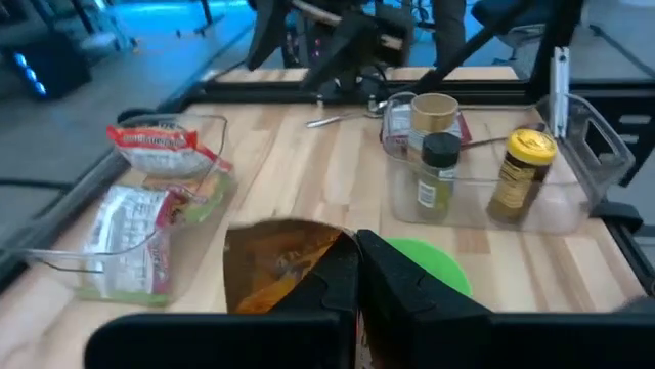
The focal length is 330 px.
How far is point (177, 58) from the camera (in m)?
3.58
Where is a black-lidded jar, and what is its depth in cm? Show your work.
Position in the image: (442, 144)
Endpoints: (430, 220), (443, 133)
Apparent size = √((443 − 430)² + (220 − 133)²) = 88 px
Actual size ≈ 11.1 cm
Depth = focal length × actual size ÷ apparent size = 330 × 11.1 ÷ 88 = 41.6 cm
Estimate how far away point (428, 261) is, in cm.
35.5
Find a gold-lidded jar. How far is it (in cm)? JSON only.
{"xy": [530, 153], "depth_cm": 34.5}
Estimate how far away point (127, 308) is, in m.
0.37
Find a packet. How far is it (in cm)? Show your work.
Position in the image: (162, 149)
Endpoints: (119, 150), (210, 150)
Apparent size = 210 − 119 = 91 px
Actual size ≈ 11.6 cm
Depth = focal length × actual size ÷ apparent size = 330 × 11.6 ÷ 91 = 42.1 cm
